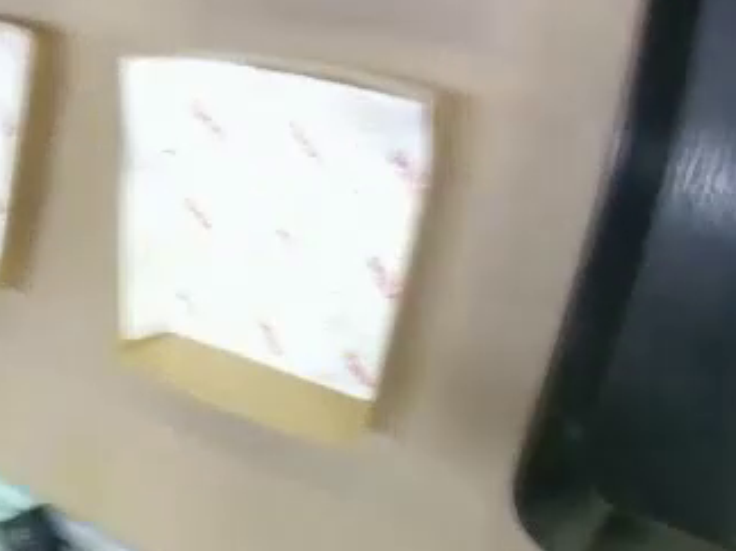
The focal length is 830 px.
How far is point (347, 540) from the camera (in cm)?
37.6
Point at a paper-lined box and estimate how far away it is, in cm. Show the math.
Position in the image: (276, 183)
Edge pixels: (236, 410), (283, 71)
Apparent span = sqrt((283 - 236)**2 + (410 - 71)**2) = 342 px
Physical span ~ 14.4 cm
Depth = focal length * physical span / apparent span = 830 * 14.4 / 342 = 34.9 cm
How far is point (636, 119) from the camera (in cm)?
24.6
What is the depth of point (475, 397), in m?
0.326
